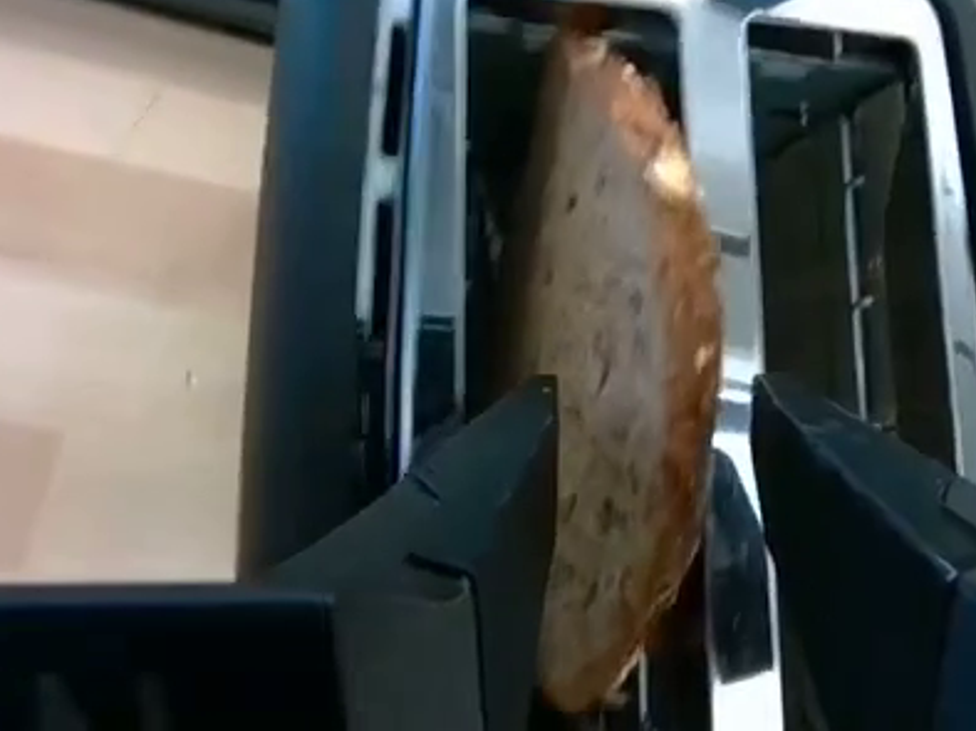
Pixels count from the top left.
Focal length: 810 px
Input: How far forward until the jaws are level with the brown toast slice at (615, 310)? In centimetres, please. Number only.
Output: 1.3
